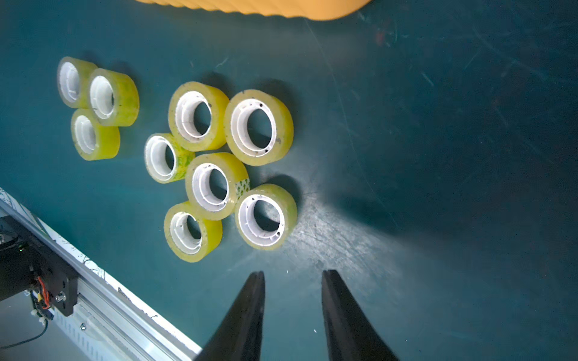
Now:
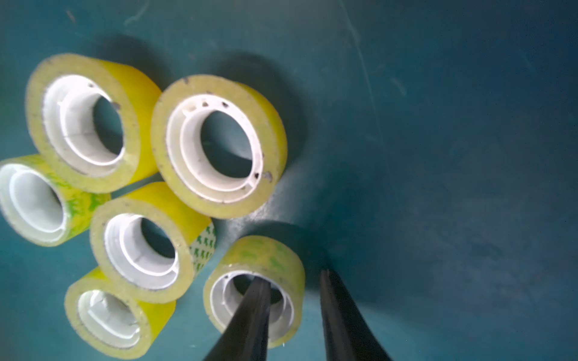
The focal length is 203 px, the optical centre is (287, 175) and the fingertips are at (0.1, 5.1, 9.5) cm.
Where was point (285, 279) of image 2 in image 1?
[283, 204]
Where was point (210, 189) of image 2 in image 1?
[249, 150]
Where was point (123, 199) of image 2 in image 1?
[206, 154]
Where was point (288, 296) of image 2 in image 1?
[283, 217]
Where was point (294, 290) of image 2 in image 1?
[287, 214]
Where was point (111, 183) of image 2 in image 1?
[201, 146]
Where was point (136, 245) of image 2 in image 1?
[206, 187]
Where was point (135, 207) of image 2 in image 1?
[211, 159]
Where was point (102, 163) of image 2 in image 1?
[197, 136]
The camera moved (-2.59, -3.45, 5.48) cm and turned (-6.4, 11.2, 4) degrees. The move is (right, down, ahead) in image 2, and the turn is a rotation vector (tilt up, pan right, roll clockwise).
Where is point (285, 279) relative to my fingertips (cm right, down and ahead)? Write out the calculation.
In image 1: (283, 204)
Lens distortion: small
Without the rotation = (283, 204) rotated by (6.4, -11.2, -4) degrees = (244, 183)
Parallax in y = 183 - 279 = -96 px
Pixels from centre = 183 - 175 = 8 px
Depth = (focal length · move down - pixels from centre · move ahead) / parallax = (203 · (-3.45) - 8 · 5.48) / (-96) = (-700.35 - 43.84) / (-96) = -744.19 / (-96) = 7.8 cm
Right of the camera ≈ -0.1 cm
Down from the camera ≈ 3.7 cm
From the fingertips = (right, down, depth) - fingertips = (-0.1, 3.7, 7.8) - (0.1, 5.1, 9.5) = (-0.2, -1.4, -1.7) cm
Would the fingertips close on that exact spot? no
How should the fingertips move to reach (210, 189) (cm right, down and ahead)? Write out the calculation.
In image 1: (249, 150)
Lens distortion: small
Without the rotation = (249, 150) rotated by (6.4, -11.2, -4) degrees = (202, 129)
Parallax in y = 129 - 189 = -60 px
Pixels from centre = 129 - 175 = -46 px
Depth = (focal length · move down - pixels from centre · move ahead) / parallax = (203 · (-3.45) - (-46) · 5.48) / (-60) = (-700.35 - (-252.08)) / (-60) = -448.27 / (-60) = 7.5 cm
Right of the camera = (x - centre x) · depth / focal length = (210 - 287) · 7.5 / 203 = -2.8 cm
Down from the camera = (y - centre y) · depth / focal length = (189 - 175) · 7.5 / 203 = 0.5 cm
From the fingertips = (right, down, depth) - fingertips = (-2.8, 0.5, 7.5) - (0.1, 5.1, 9.5) = (-2.9, -4.6, -2.0) cm
Would the fingertips close on that exact spot? no
